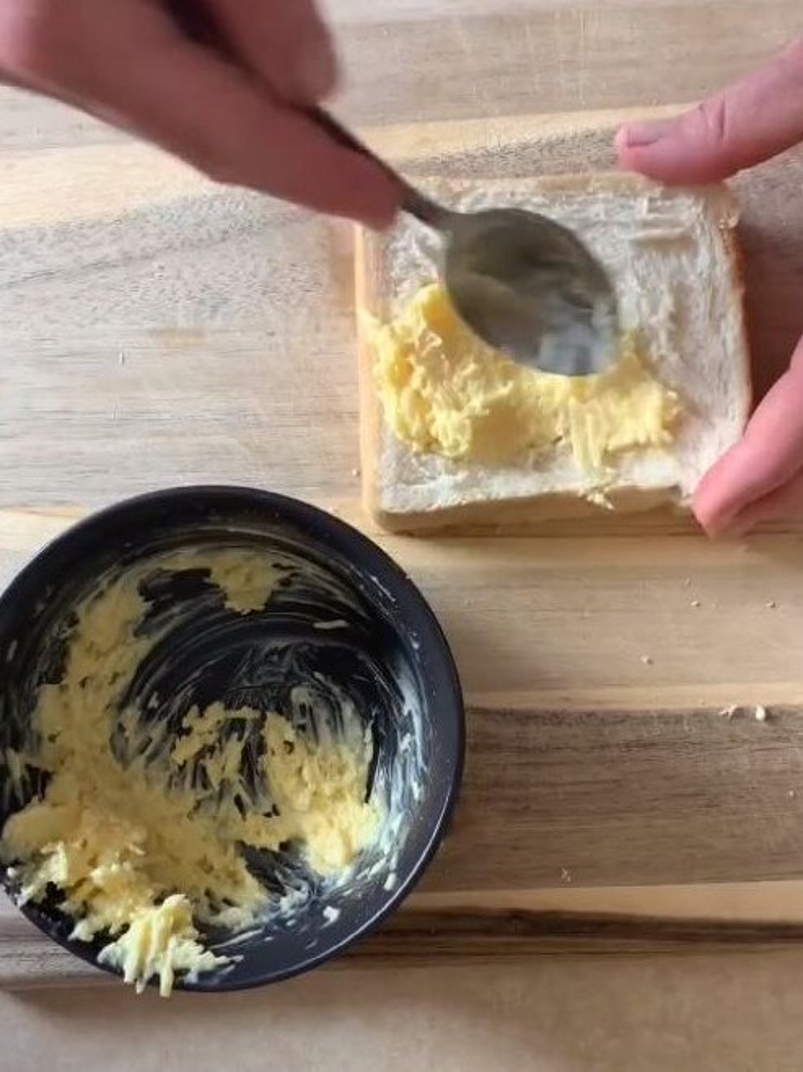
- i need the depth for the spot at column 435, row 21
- Around 63.6 cm.
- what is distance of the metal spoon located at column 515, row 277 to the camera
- Looks like 58.3 cm.
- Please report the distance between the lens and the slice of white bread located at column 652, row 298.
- It's roughly 61.1 cm from the lens.
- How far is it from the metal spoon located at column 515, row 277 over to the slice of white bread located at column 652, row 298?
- About 4.9 cm.
